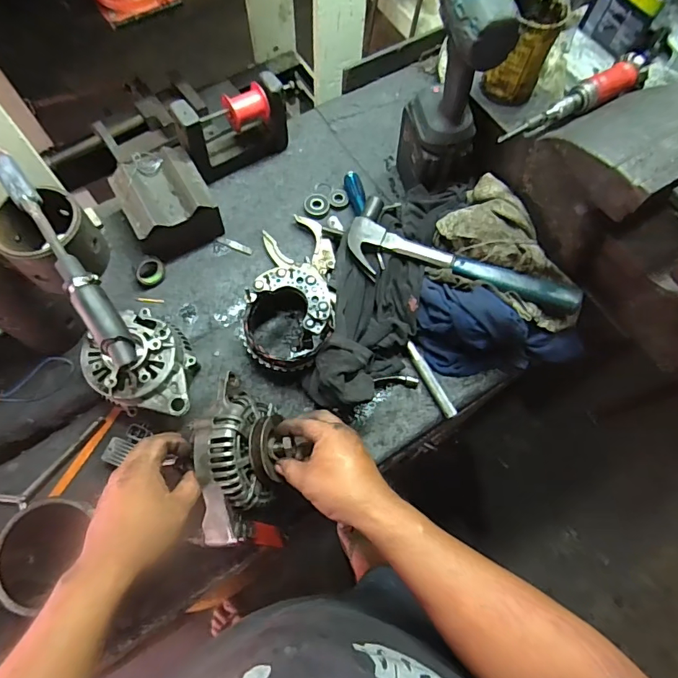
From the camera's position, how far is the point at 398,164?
0.785 metres

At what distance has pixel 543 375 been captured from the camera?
4.503ft

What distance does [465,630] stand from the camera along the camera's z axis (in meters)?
0.383

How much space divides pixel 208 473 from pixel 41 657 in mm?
196

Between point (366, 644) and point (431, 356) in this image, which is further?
point (431, 356)

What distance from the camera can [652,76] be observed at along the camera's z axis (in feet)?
2.812

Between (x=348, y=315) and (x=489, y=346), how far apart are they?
19.7 cm

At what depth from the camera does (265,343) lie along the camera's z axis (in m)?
0.676

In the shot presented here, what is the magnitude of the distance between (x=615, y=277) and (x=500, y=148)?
0.748ft

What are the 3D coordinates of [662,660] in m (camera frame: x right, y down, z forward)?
(0.861, 0.856, 1.224)

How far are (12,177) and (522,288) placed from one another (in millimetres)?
607

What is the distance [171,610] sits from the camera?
0.579m

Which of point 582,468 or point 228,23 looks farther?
point 228,23

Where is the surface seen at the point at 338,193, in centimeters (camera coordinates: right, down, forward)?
(-0.2, -24.0, 75.9)

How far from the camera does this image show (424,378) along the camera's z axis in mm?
647

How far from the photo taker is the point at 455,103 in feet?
1.911

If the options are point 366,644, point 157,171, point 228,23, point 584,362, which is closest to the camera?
point 366,644

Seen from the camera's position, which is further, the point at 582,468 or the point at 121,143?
the point at 582,468

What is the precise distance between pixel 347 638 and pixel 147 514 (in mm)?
216

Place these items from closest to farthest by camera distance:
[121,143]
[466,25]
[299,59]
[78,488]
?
1. [466,25]
2. [78,488]
3. [121,143]
4. [299,59]

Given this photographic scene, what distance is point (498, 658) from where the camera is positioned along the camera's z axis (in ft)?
1.201

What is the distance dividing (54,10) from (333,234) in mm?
2136

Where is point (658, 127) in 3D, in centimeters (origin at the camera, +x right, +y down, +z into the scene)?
(34.4, -22.8, 49.5)
